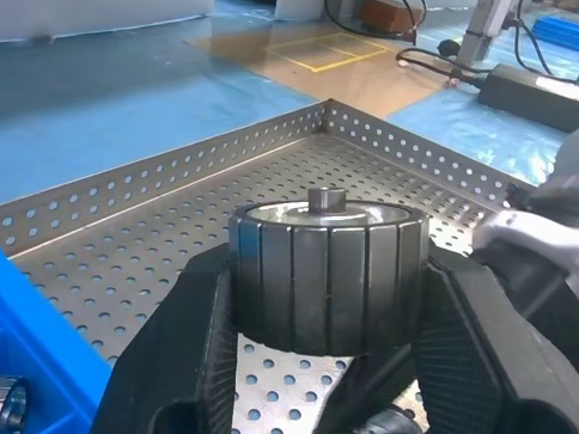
Operator: Which is farther out, the metal roller at (327, 273) or the surface at (41, 146)? Answer in a sentence.
Robot: My answer is the surface at (41, 146).
Operator: Estimate the camera's range to the surface at (19, 338). No need to be exact. Tell me briefly.
Robot: 193 millimeters.
Operator: How much farther than the surface at (255, 291) is the surface at (424, 194) from the camera? No need to be exact. Answer in a sentence.
Robot: Depth difference is 388 millimeters.
Operator: Need depth of the surface at (335, 258) from the camera. No need to be exact. Tell me briefly.
Robot: Depth: 76 millimeters.
